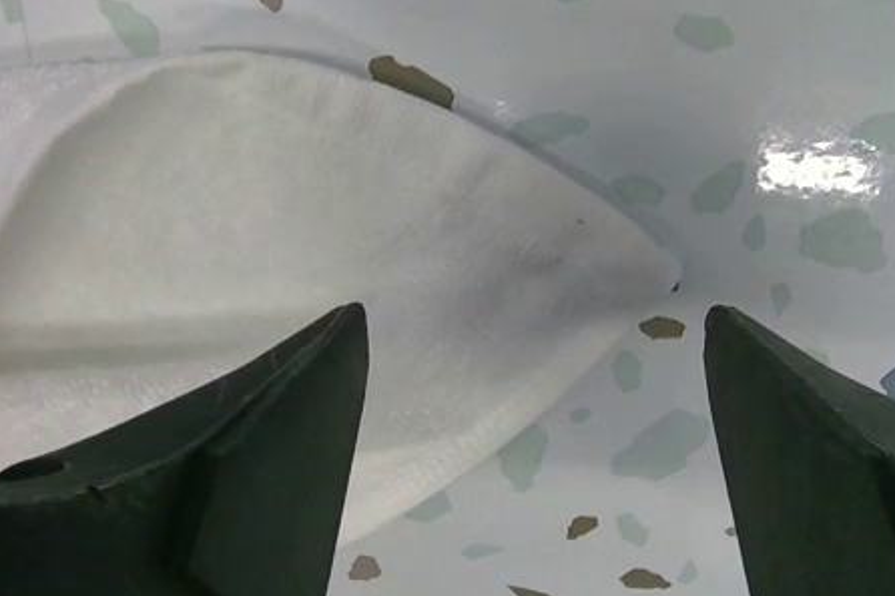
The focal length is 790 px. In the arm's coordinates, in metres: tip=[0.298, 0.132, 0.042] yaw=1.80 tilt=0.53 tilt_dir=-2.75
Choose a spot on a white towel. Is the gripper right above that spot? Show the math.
White towel: pixel (109, 229)
Spot straight below the gripper: (549, 259)
Gap right in the picture ≈ -0.107 m
Gap up in the picture ≈ 0.003 m
Picture right, in the arm's axes = (cos(yaw), sin(yaw)) = (cos(1.80), sin(1.80)) = (-0.227, 0.974)
Picture up, in the arm's axes = (-sin(yaw), cos(yaw)) = (-0.974, -0.227)
Move = gap right · picture right + gap up · picture up = -0.107 · (-0.227, 0.974) + 0.003 · (-0.974, -0.227) = (0.021, -0.105) m
New position = tip + move = (0.298, 0.132) + (0.021, -0.105) = (0.319, 0.027) m
Length of the move = √(0.021² + (-0.105)²) = 0.107 m
Lined up (within 0.02 m)? 0.107 ≥ 0.02, so no
